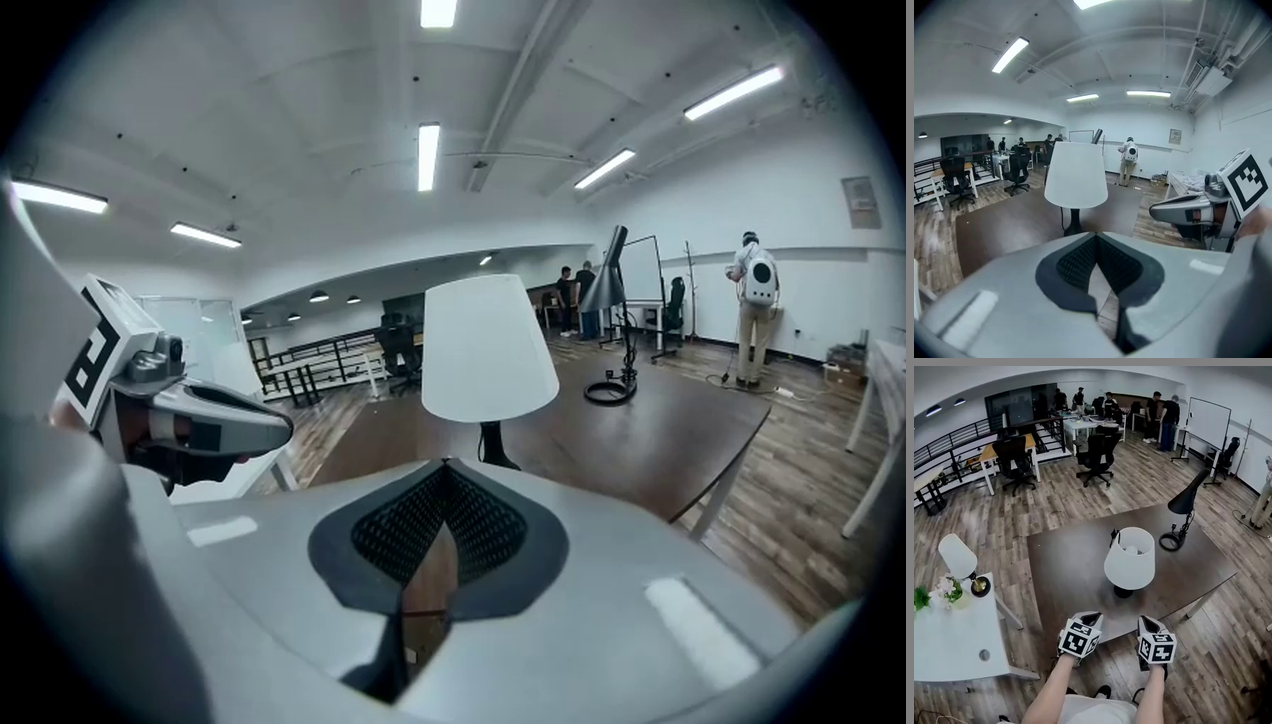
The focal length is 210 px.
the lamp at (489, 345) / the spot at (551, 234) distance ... 15 feet
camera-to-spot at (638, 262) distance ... 8 feet
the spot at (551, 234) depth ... 12 feet
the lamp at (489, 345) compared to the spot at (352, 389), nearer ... the lamp at (489, 345)
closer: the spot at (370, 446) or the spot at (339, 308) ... the spot at (370, 446)
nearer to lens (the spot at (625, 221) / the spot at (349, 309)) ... the spot at (625, 221)
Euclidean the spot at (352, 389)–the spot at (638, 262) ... 16 feet
